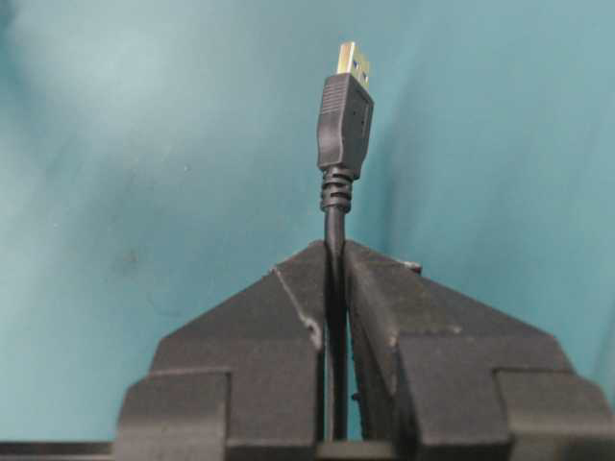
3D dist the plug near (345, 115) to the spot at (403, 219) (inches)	2.0
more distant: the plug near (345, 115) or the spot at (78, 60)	spot at (78, 60)
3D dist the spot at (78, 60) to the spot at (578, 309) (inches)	7.0
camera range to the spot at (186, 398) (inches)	2.7
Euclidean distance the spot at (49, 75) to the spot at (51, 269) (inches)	2.5
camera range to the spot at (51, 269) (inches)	7.3
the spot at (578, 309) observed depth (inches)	7.7
